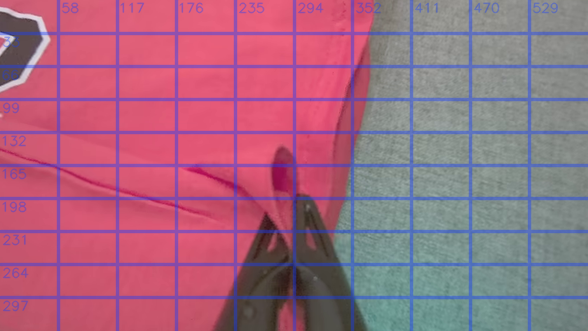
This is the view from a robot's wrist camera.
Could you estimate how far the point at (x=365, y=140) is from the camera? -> approx. 0.131 metres
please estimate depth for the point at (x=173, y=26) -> approx. 0.149 metres
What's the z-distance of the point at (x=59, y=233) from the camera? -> approx. 0.120 metres
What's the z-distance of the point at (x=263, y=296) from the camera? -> approx. 0.070 metres
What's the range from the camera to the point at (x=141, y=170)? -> approx. 0.122 metres
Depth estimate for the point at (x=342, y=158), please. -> approx. 0.125 metres
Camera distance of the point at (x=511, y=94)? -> approx. 0.136 metres
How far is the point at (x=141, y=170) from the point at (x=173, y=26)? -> approx. 0.067 metres
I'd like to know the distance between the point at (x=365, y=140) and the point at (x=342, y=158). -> approx. 0.013 metres
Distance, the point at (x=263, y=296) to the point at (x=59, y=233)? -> approx. 0.092 metres
